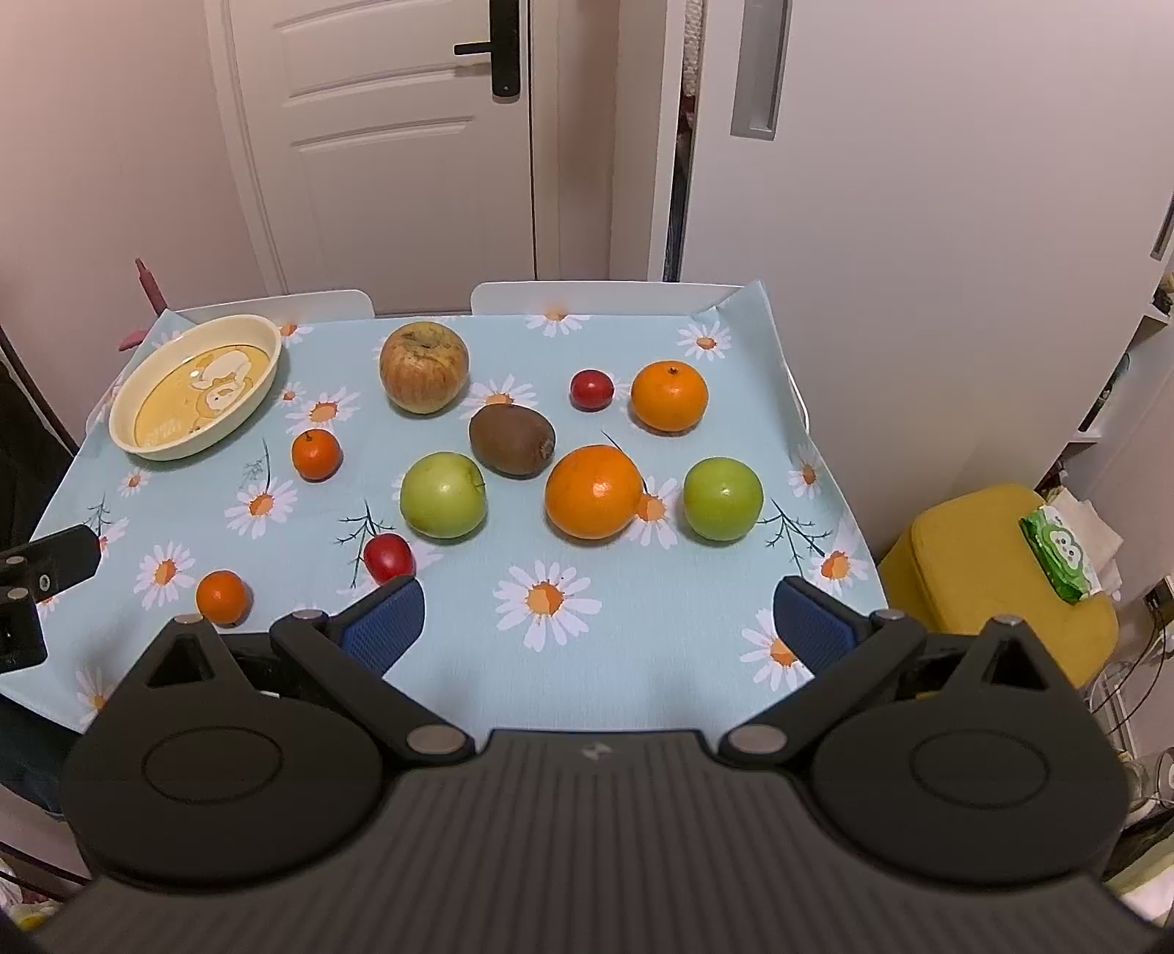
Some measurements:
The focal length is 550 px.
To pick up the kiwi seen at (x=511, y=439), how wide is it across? Approx. 6.1 centimeters.
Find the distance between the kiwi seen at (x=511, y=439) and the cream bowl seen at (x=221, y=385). Approx. 32.2 centimeters.
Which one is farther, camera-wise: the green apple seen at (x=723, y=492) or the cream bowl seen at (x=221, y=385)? The cream bowl.
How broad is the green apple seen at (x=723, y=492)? Approx. 4.9 centimeters.
